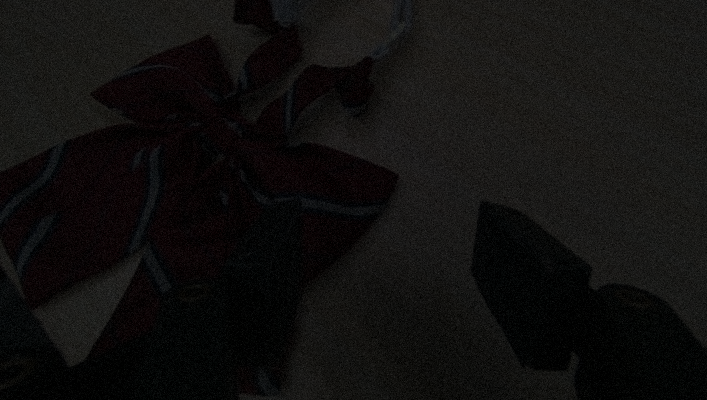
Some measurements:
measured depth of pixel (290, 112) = 14.5 centimetres.
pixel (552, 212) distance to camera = 13.0 centimetres.
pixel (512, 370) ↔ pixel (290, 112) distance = 12.0 centimetres.
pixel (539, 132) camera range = 14.2 centimetres.
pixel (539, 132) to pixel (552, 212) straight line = 3.3 centimetres.
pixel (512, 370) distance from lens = 11.3 centimetres.
